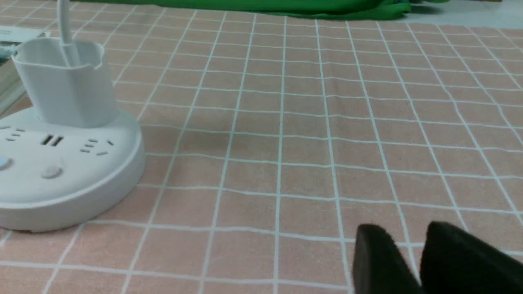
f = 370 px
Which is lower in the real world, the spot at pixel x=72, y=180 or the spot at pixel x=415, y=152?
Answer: spot at pixel x=415, y=152
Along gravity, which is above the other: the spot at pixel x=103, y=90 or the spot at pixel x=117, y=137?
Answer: spot at pixel x=103, y=90
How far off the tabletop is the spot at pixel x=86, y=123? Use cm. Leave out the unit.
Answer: 3.6
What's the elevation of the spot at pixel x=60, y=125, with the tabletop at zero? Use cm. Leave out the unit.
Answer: 3.2
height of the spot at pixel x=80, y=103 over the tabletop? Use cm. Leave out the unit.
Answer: 5.6
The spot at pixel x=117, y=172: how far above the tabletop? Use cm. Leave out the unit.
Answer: 2.6
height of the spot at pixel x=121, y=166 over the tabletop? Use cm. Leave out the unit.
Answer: 2.7
